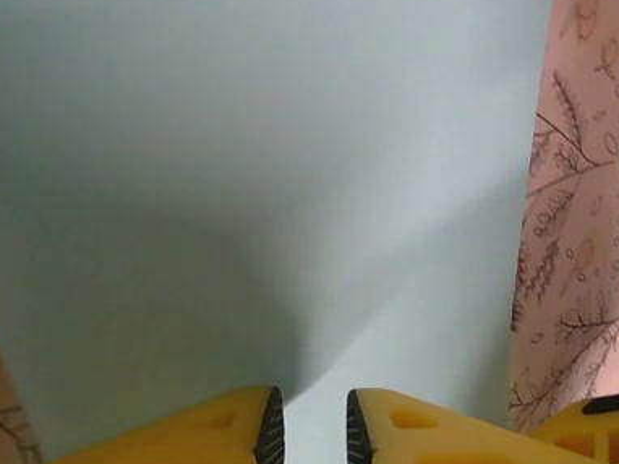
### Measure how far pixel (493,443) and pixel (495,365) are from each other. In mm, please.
87

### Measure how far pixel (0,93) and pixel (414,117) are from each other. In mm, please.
70

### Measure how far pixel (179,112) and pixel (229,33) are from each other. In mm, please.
13

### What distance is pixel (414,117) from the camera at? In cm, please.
11.3

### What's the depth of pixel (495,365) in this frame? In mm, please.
157

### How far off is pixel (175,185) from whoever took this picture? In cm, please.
8.4

